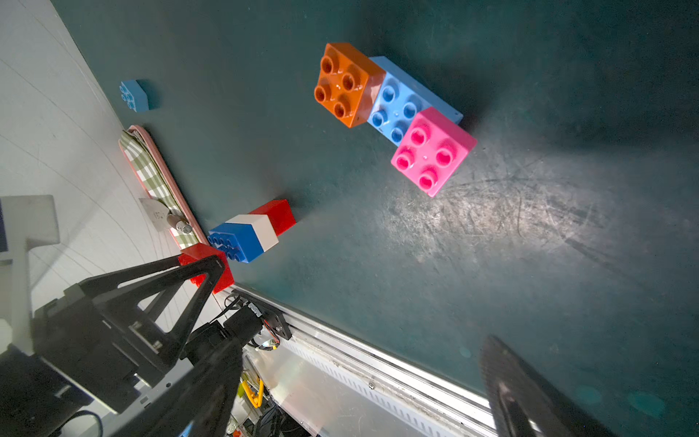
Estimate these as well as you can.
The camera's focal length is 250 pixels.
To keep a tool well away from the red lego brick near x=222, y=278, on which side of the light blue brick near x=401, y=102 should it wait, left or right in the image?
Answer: right
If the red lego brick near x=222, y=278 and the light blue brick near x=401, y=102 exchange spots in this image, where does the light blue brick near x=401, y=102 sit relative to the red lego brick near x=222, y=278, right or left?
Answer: left
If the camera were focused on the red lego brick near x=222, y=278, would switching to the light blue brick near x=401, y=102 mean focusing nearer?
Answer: yes
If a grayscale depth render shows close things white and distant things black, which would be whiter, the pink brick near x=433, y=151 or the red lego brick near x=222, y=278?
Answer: the pink brick
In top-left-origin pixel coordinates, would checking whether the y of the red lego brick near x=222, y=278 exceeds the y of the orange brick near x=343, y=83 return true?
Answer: yes
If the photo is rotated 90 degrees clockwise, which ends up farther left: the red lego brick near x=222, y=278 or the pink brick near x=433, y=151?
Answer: the red lego brick
